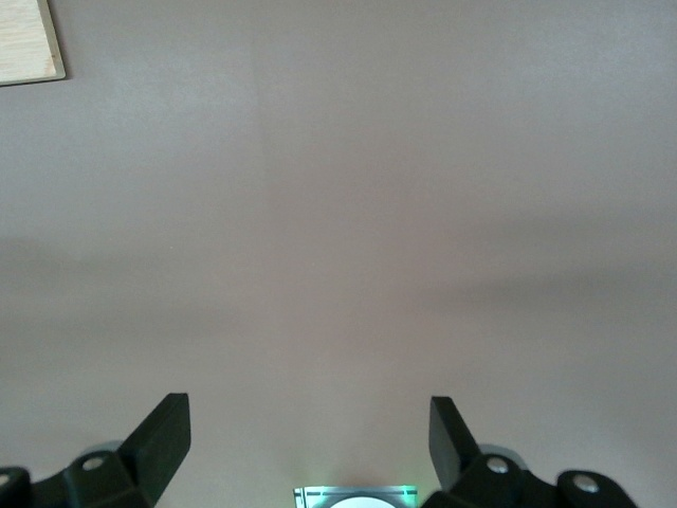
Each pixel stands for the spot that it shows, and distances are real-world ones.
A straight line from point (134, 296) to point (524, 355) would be 549 mm long.
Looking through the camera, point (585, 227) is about 512 mm away.
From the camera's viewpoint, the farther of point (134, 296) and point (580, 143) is point (134, 296).
